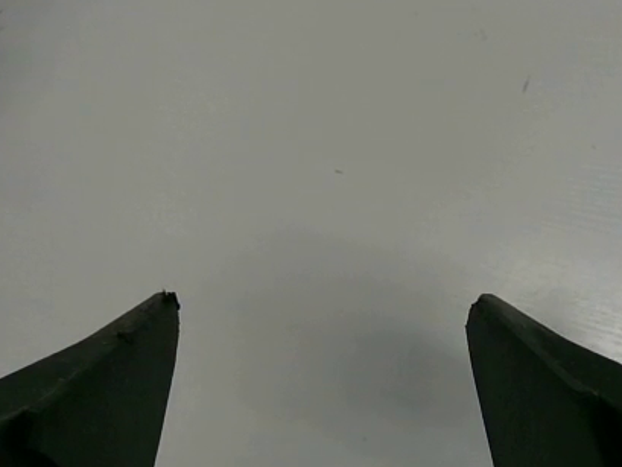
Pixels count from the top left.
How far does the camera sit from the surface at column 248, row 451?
About 40.4 cm

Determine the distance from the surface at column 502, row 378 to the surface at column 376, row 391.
About 26.9 cm

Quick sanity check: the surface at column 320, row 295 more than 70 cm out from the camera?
No

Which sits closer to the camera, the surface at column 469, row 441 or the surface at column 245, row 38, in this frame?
The surface at column 469, row 441

